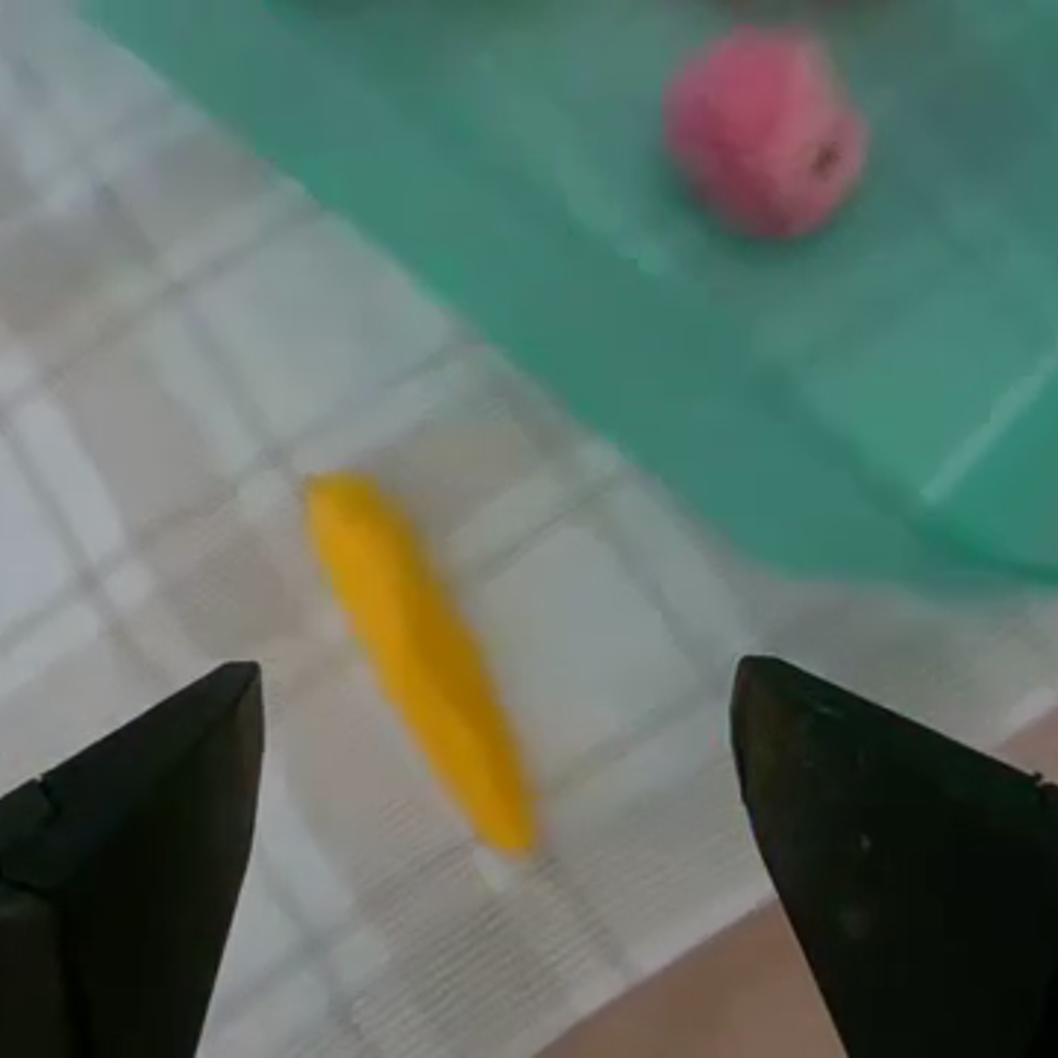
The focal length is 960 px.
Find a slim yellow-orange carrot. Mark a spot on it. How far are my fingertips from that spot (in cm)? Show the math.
Where the fingertips would meet: pixel (476, 705), depth ≈ 11.0 cm
Slim yellow-orange carrot: pixel (424, 662), depth ≈ 14.8 cm
Forward = object depth − fingertip depth = 14.8 − 11.0 = 3.8 cm
Right of the fingertips ≈ -0.4 cm
Down from the fingertips ≈ 0.0 cm
Straight-line distance = √(forward² + right² + down²) = √(3.8² + (-0.4)² + 0.0²) = 3.8 cm
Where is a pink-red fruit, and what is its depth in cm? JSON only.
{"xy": [765, 133], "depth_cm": 14.6}
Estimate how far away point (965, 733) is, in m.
0.143
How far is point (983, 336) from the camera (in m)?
0.160
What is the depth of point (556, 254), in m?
0.164
